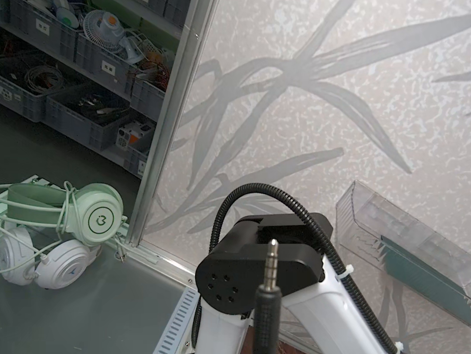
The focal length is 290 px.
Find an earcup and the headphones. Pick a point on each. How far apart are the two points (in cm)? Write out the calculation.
Earcup: pixel (14, 252), depth: about 50.7 cm
Headphones: pixel (84, 213), depth: about 54.6 cm
Gap in the image plane: about 11.6 cm
Depth gap = 54.6 - 50.7 = 3.9 cm
Straight-line distance = sqrt(gap in the image plane^2 + depth gap^2) = sqrt(11.6^2 + 3.9^2) = 12.2 cm
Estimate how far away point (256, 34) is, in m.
0.50
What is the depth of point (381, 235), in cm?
63.4
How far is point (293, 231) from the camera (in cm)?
29.2
